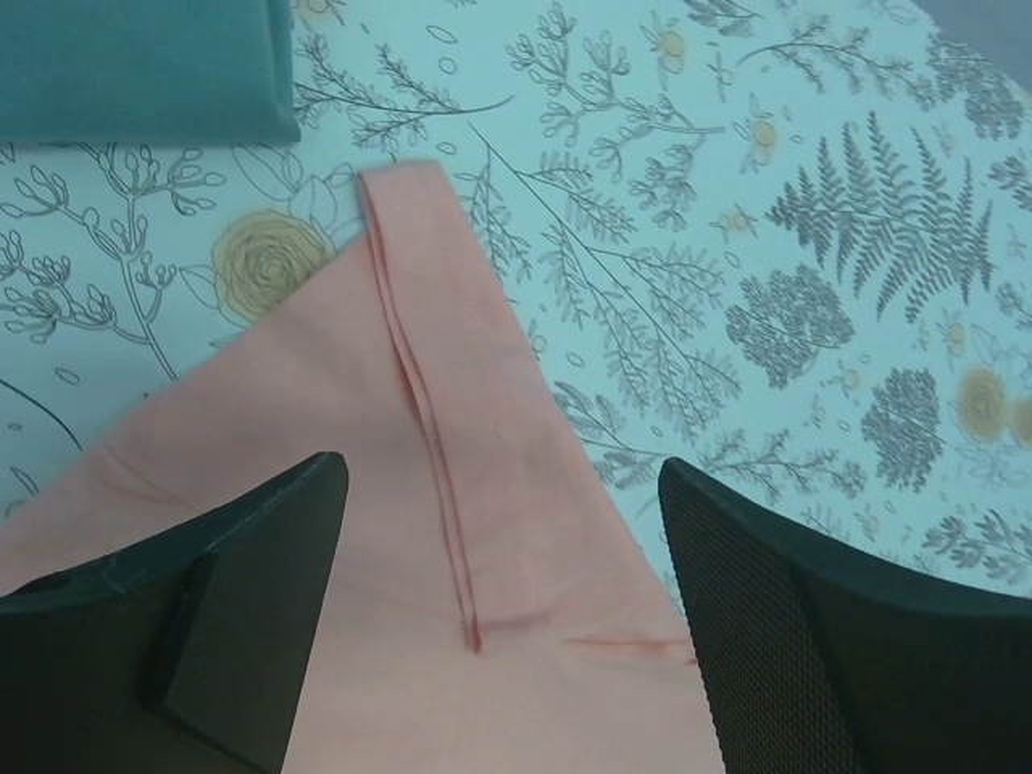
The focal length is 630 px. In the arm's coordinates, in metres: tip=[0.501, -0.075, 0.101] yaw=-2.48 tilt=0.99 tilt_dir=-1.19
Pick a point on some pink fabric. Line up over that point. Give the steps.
Pink fabric: pixel (503, 636)
Where the gripper would land: (412, 454)
Gap right in the image: about 0.036 m
Gap up in the image: about -0.069 m
Image right, in the arm's axes = (cos(yaw), sin(yaw)) = (cos(-2.48), sin(-2.48)) = (-0.789, -0.614)
Image up, in the arm's axes = (-sin(yaw), cos(yaw)) = (0.614, -0.789)
Move = gap right * image right + gap up * image up = 0.036 * (-0.789, -0.614) + (-0.069) * (0.614, -0.789) = (-0.071, 0.032) m
New position = tip + move = (0.501, -0.075) + (-0.071, 0.032) = (0.430, -0.043) m
Distance to move = sqrt((-0.071)^2 + 0.032^2) = 0.078 m
Lined up to begin with (within 0.02 m)? 0.078 >= 0.02, so no
